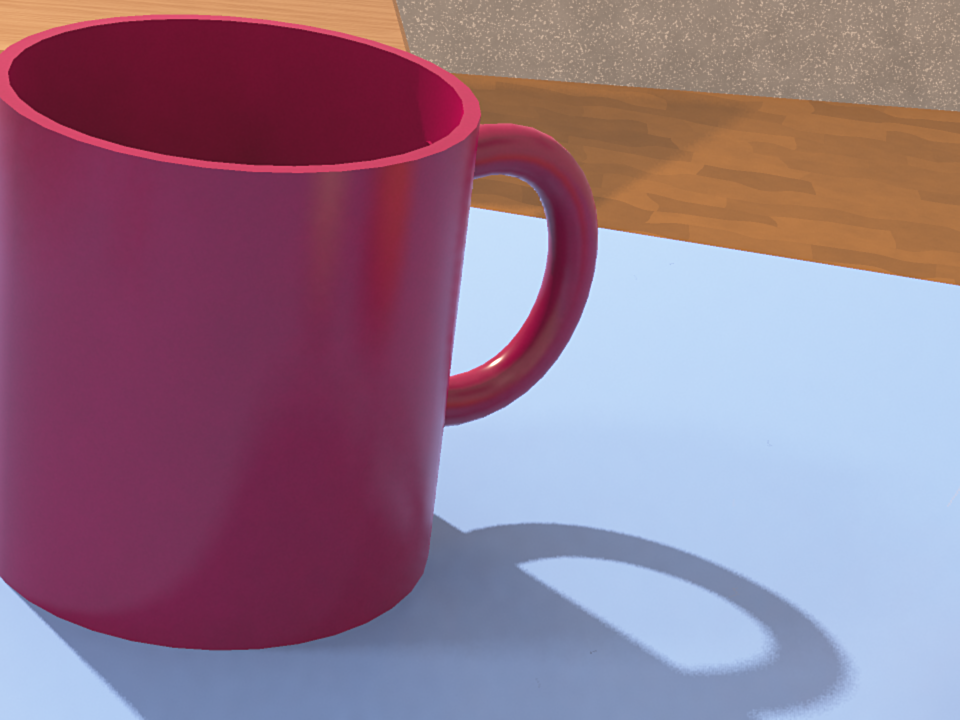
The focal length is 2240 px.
The distance between the lens and the mug seen at (245, 320) is 36.6 cm.
Out of the spot at pixel (221, 99) and the spot at pixel (642, 298), the one further from the camera is the spot at pixel (642, 298).
The spot at pixel (489, 318) has a depth from the camera of 53.9 cm.
Measured from the camera, the closer of the spot at pixel (82, 343) and the spot at pixel (830, 168) is the spot at pixel (82, 343).
The picture puts the spot at pixel (454, 445) at a depth of 47.5 cm.
